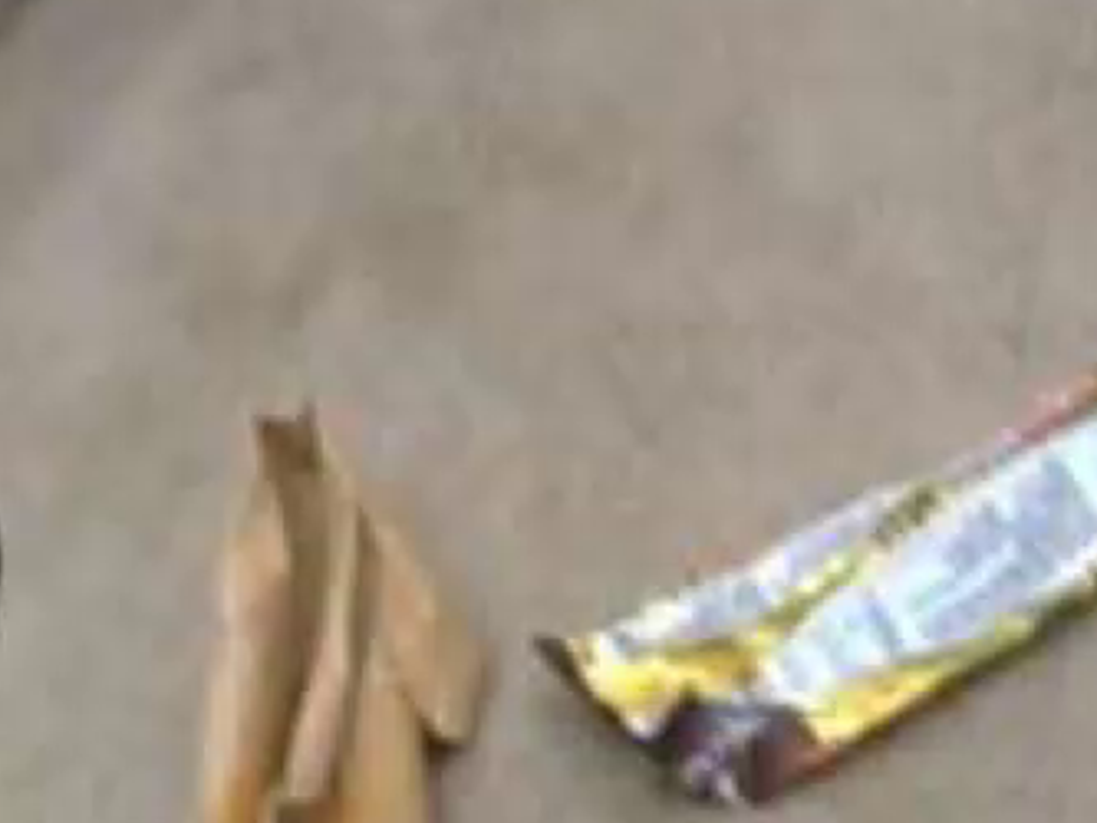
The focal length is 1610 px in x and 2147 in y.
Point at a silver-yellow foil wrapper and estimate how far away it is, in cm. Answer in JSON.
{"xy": [894, 584], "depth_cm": 47.3}
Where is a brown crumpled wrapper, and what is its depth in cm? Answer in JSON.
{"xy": [324, 795], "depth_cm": 42.7}
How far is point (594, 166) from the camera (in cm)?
70.8
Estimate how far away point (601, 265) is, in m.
0.653
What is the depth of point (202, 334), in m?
0.702
